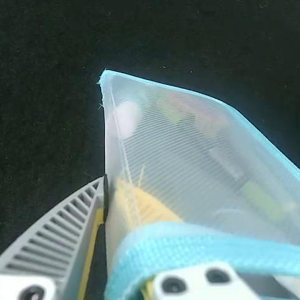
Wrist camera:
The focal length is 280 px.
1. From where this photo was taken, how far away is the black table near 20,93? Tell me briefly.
The camera sees the black table near 20,93 at a depth of 252 mm.
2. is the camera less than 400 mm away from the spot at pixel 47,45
yep
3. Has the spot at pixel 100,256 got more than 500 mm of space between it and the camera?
nope
